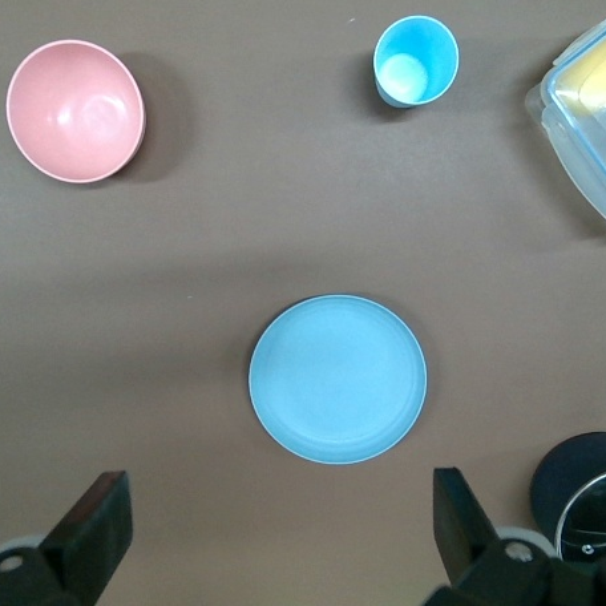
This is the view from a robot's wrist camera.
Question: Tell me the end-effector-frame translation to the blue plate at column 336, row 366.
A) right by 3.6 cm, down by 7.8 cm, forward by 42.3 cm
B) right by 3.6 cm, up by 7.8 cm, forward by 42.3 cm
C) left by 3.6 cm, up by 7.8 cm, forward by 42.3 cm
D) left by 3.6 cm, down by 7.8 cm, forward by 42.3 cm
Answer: A)

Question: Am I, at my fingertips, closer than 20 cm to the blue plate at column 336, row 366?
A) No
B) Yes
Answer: A)

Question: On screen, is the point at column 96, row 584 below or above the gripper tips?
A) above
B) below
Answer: B)

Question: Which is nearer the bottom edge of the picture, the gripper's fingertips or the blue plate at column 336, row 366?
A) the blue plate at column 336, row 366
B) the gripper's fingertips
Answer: B)

